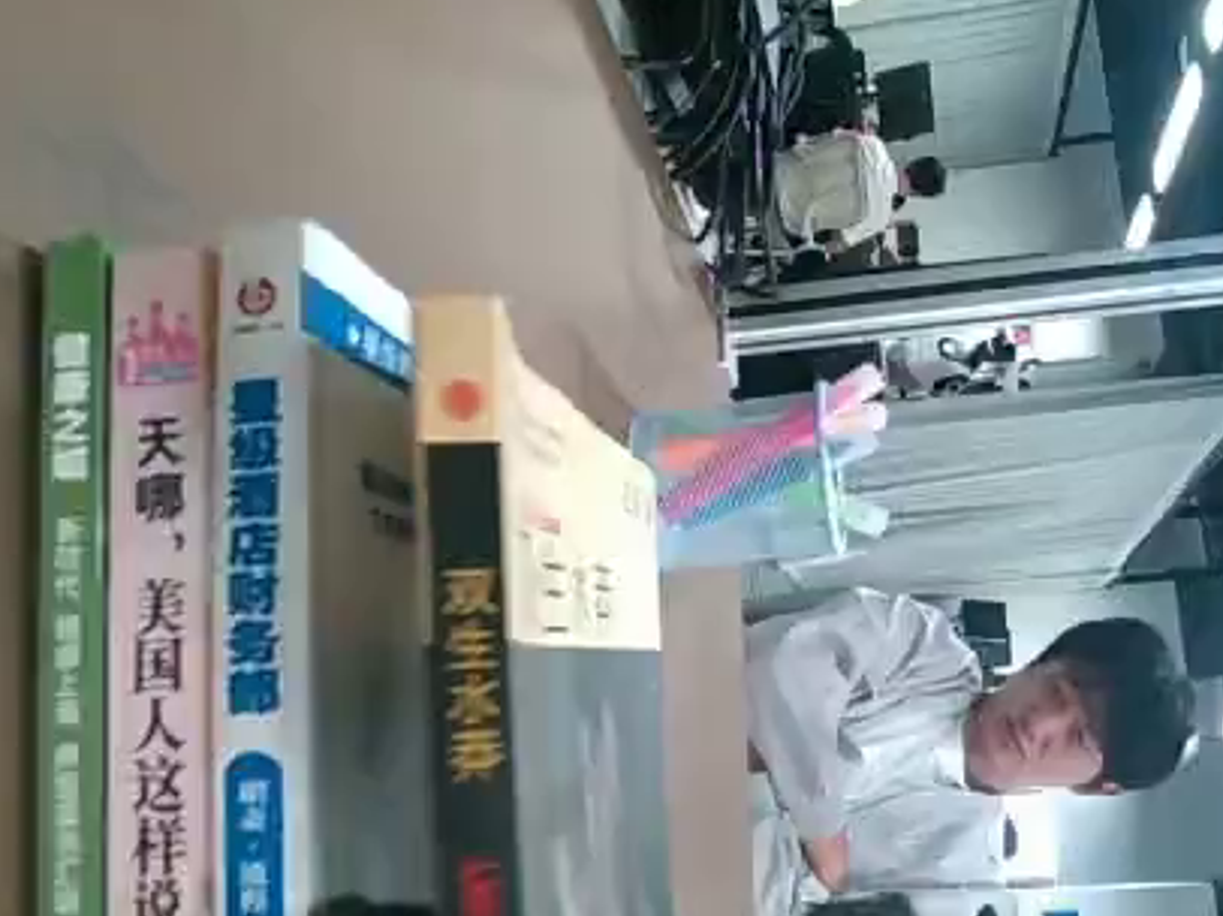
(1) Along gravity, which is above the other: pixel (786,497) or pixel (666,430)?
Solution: pixel (786,497)
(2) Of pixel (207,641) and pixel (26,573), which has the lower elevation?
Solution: pixel (26,573)
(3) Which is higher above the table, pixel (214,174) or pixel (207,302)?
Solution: pixel (207,302)
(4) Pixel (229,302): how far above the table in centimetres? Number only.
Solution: 3.5
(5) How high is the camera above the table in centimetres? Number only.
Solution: 13.1
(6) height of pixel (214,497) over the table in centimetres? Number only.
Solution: 3.1
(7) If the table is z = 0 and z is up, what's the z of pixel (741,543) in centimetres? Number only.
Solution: 4.8
